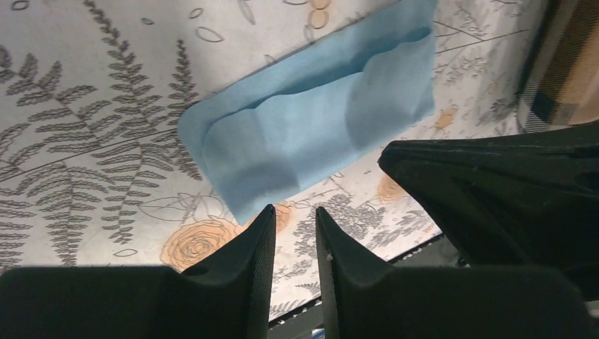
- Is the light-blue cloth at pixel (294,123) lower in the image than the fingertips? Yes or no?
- No.
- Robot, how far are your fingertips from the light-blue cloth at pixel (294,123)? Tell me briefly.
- Estimated at 1.7 inches.
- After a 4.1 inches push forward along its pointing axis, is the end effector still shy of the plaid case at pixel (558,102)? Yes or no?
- No
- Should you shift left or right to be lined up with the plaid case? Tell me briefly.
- Right!
